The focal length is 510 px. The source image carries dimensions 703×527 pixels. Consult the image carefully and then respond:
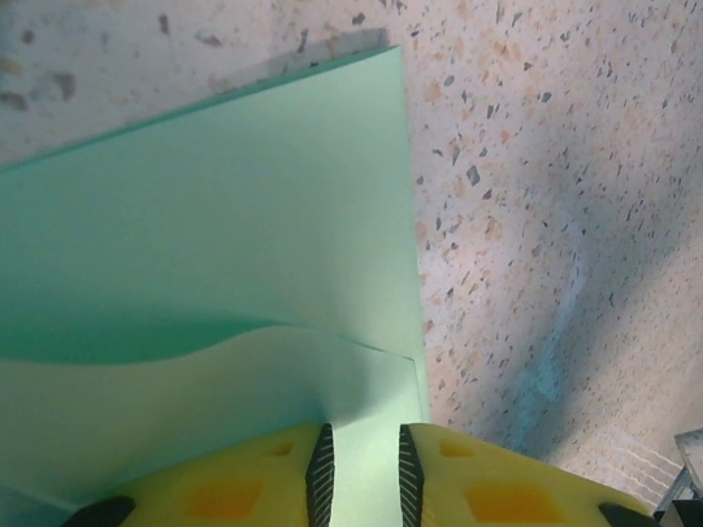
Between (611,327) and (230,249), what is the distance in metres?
0.18

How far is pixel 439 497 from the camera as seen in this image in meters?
0.06

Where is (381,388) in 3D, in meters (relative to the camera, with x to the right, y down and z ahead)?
(0.006, 0.024, 0.099)

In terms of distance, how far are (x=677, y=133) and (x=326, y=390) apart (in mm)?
166

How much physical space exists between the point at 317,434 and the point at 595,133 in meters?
0.11

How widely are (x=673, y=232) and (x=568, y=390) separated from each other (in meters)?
0.09

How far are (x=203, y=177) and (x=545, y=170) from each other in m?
0.09

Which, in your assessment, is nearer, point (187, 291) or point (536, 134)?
point (187, 291)

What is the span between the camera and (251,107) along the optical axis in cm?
6.2

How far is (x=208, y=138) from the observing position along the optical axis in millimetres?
60

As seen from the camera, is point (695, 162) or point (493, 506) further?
point (695, 162)

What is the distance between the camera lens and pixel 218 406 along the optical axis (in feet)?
0.24

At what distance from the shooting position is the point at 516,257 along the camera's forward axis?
12.4 centimetres

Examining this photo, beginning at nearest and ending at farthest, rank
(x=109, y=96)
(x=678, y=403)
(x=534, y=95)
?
(x=109, y=96), (x=534, y=95), (x=678, y=403)

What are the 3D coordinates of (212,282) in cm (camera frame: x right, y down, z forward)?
(-1.8, 0.2, 6.6)

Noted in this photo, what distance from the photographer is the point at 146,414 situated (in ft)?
0.22

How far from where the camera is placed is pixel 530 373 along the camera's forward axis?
0.504 ft

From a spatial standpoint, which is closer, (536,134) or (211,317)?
(211,317)

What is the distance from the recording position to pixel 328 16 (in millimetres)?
67

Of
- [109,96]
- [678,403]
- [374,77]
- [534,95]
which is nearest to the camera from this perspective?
[109,96]

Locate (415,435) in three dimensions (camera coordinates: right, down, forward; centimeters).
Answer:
(1.0, 2.8, 8.1)

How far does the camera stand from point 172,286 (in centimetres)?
6.2

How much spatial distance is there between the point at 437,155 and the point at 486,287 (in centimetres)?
4.1
